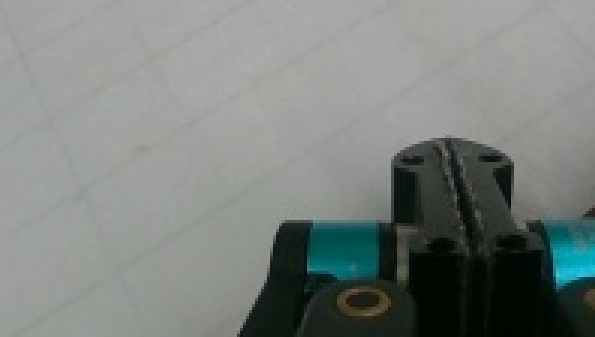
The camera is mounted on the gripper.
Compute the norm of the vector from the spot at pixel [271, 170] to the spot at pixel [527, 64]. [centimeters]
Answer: Estimated: 5.2 cm.
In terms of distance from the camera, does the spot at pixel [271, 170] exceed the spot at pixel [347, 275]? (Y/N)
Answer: Y
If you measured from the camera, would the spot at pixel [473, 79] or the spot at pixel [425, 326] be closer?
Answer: The closer one is the spot at pixel [425, 326].
